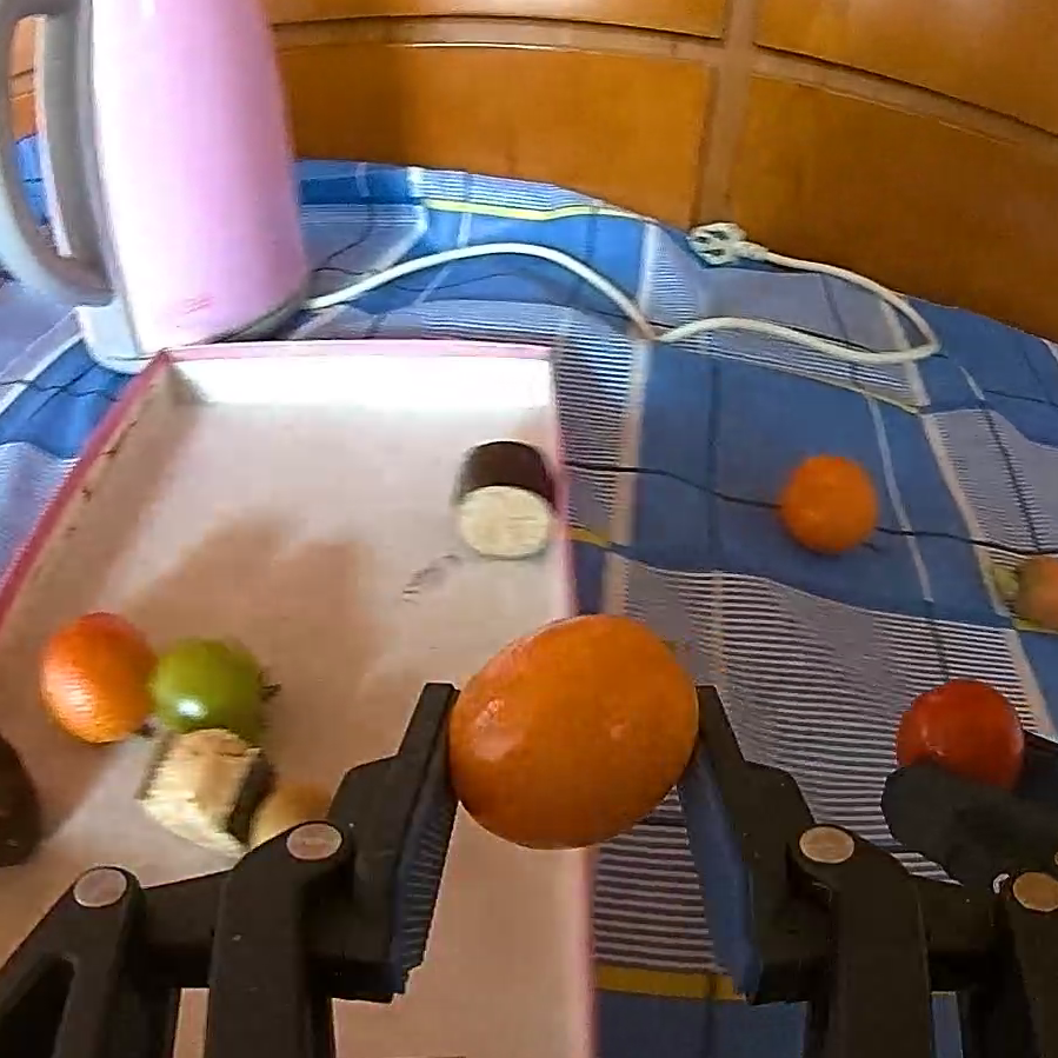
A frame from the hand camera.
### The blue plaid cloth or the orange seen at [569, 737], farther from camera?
The blue plaid cloth.

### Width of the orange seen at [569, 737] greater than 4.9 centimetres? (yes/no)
No.

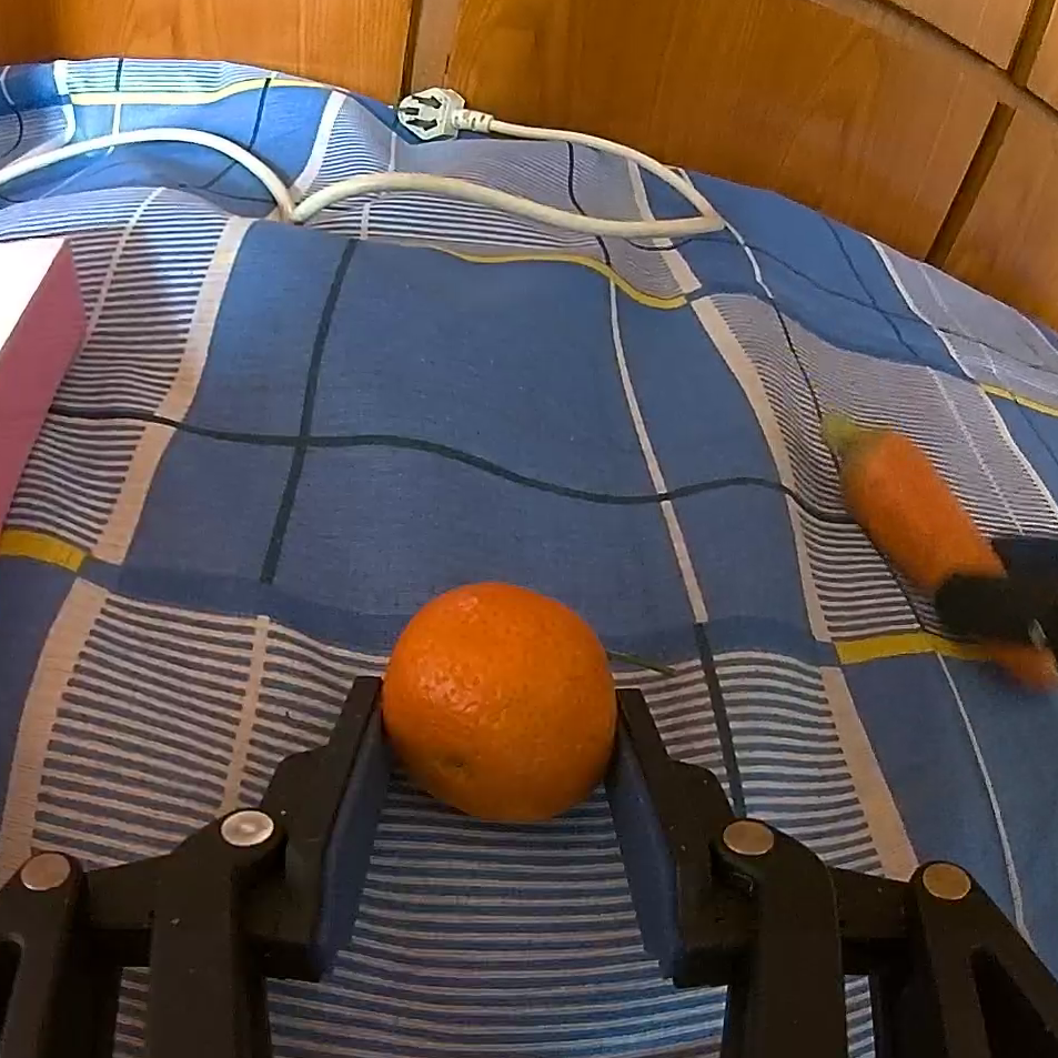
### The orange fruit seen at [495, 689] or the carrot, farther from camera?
The carrot.

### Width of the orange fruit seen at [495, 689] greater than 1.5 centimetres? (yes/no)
Yes.

